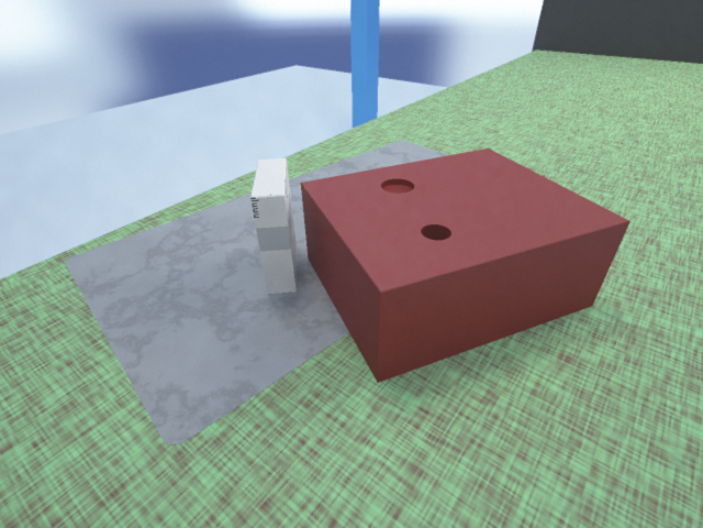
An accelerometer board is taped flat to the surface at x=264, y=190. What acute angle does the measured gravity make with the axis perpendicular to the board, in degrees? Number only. 1
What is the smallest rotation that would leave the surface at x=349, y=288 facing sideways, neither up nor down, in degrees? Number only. 0
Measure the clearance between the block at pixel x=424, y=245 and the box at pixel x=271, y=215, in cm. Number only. 1.0
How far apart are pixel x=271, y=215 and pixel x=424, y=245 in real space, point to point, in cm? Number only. 10.8
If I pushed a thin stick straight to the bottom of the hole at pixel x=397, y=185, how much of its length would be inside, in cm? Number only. 0.5
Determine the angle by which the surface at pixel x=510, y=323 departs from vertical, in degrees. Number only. 0
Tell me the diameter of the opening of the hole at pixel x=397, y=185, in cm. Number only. 2.6
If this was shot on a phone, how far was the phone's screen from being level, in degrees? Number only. 54
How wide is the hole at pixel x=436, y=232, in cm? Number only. 1.9
